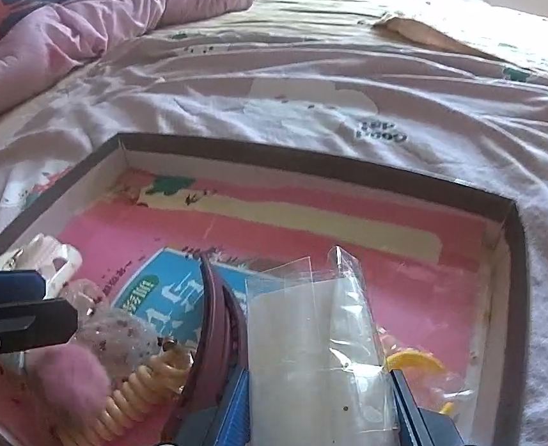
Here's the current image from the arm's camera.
range to the rumpled quilt at pixel (21, 55) - 59 centimetres
